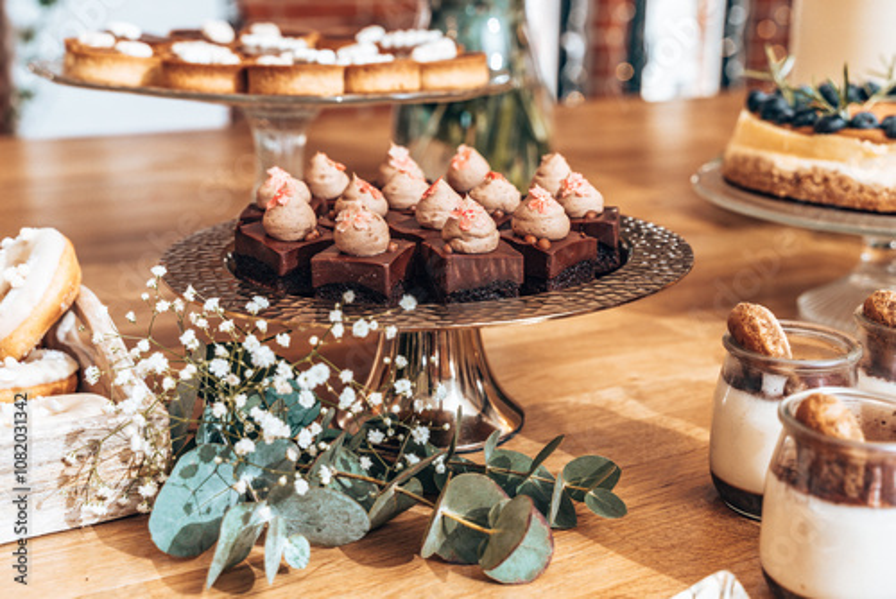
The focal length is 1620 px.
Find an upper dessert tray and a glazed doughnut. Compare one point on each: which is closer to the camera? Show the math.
Upper dessert tray: at (276, 101), depth ≈ 113.6 cm
Glazed doughnut: at (88, 348), depth ≈ 87.8 cm
Depths: 87.8 < 113.6
Closer to the camera: glazed doughnut
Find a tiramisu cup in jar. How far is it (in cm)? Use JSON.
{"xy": [762, 391], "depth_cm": 79.4}
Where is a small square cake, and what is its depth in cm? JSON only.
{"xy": [362, 260], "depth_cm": 83.2}
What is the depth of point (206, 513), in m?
0.776
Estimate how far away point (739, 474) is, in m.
0.814
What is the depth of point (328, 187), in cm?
95.0
